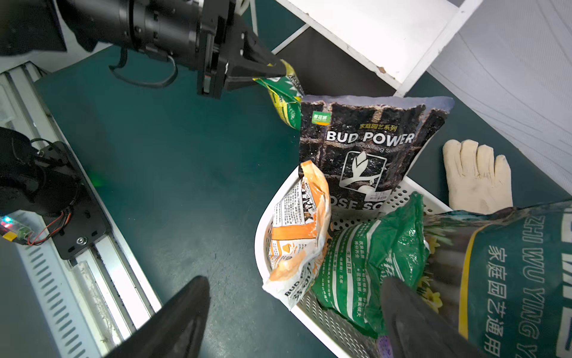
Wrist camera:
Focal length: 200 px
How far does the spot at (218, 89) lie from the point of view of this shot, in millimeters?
238 mm

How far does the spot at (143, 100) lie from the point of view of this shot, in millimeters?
429 mm

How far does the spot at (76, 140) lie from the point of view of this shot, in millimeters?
387 mm

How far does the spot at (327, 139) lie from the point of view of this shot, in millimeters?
240 mm

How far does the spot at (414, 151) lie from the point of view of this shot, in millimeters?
265 mm

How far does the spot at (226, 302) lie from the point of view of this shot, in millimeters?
321 mm

